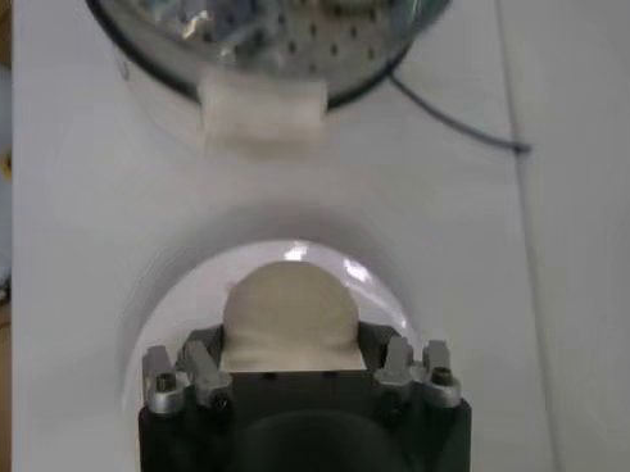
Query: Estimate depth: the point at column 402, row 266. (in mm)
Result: 509 millimeters
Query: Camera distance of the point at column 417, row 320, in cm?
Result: 50.4 centimeters
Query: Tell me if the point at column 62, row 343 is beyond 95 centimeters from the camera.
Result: no
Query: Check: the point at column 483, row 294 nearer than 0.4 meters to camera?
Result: no
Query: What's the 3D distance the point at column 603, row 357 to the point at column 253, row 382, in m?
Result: 0.456 meters
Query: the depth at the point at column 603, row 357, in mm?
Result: 468 millimeters
